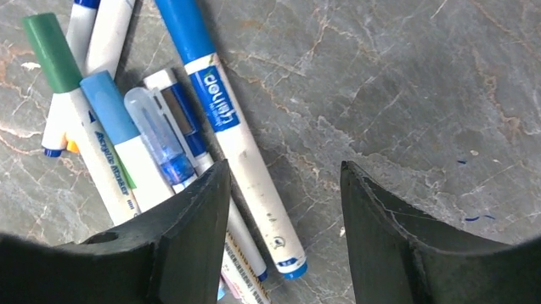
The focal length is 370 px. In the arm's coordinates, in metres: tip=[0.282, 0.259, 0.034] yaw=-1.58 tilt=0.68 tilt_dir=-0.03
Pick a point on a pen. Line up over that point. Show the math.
Pen: pixel (177, 6)
Where the gripper would land: (285, 150)
Gap right in the picture ≈ -0.043 m
Gap up in the picture ≈ 0.065 m
Picture right, in the arm's axes = (cos(yaw), sin(yaw)) = (cos(-1.58), sin(-1.58)) = (-0.009, -1.000)
Picture up, in the arm's axes = (-sin(yaw), cos(yaw)) = (1.000, -0.009)
Move = gap right × picture right + gap up × picture up = -0.043 × (-0.009, -1.000) + 0.065 × (1.000, -0.009) = (0.065, 0.042) m
Target = tip + move = (0.282, 0.259) + (0.065, 0.042) = (0.347, 0.301) m
Distance to move = √(0.065² + 0.042²) = 0.077 m
Already lined up (within 0.02 m)? 0.077 ≥ 0.02, so no
